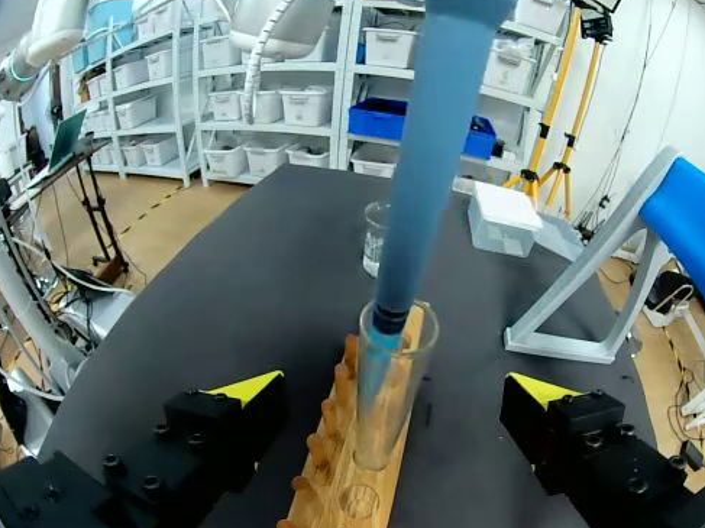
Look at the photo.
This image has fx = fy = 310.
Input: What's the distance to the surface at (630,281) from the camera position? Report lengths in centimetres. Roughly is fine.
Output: 111
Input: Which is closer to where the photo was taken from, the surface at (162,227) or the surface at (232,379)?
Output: surface at (232,379)
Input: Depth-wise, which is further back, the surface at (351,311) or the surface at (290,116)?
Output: surface at (290,116)
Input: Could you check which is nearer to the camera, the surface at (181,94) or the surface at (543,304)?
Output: surface at (543,304)
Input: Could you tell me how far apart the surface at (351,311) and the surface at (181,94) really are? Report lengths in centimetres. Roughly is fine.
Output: 291
